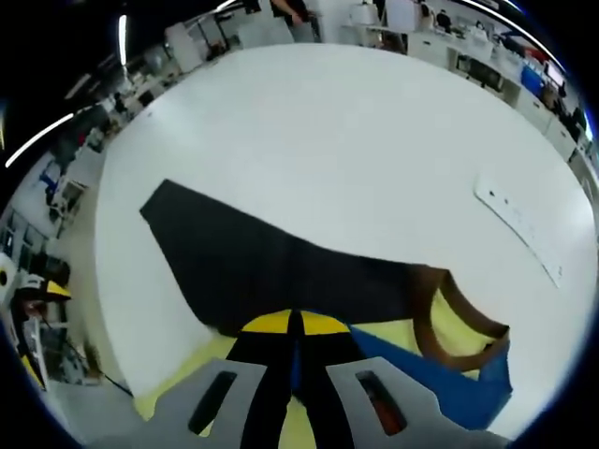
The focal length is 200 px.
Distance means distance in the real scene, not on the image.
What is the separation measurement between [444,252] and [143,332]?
0.394 meters

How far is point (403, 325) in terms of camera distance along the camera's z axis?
0.142 m

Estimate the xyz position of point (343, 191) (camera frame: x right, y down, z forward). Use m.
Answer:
(0.055, -0.040, 0.228)

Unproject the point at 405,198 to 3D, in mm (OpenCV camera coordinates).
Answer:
(127, -30, 205)

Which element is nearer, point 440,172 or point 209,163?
point 440,172

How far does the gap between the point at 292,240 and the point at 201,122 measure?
42.5 centimetres

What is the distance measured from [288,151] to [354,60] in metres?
0.509

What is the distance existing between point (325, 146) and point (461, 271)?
24.2 cm

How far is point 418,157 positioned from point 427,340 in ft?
0.755

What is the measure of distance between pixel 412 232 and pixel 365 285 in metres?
0.078

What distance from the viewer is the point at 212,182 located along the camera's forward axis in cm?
28.4

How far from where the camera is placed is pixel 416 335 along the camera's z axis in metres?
0.133

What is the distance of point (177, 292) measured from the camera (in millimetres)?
208

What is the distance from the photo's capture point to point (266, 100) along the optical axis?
389mm

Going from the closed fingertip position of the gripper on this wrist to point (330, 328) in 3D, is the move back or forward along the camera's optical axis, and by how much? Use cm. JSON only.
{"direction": "back", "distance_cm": 4.4}

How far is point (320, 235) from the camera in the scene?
207 mm

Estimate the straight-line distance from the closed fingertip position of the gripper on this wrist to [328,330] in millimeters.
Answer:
47

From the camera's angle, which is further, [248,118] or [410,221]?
[248,118]

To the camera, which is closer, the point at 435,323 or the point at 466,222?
the point at 435,323

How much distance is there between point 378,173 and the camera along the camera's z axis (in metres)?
0.229

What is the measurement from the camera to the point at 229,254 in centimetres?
21.5

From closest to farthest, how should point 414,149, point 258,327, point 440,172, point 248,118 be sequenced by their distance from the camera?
point 258,327 < point 440,172 < point 414,149 < point 248,118

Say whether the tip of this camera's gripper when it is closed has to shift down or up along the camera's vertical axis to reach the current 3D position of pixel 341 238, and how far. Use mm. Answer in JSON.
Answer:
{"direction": "up", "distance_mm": 41}

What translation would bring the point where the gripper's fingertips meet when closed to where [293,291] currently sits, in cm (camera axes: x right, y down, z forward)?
(-1.4, 0.8, 5.3)

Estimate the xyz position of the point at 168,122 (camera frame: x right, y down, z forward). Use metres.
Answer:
(-0.439, -0.356, 0.515)

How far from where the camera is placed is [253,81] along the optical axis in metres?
0.491

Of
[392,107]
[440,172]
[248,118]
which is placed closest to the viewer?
[440,172]
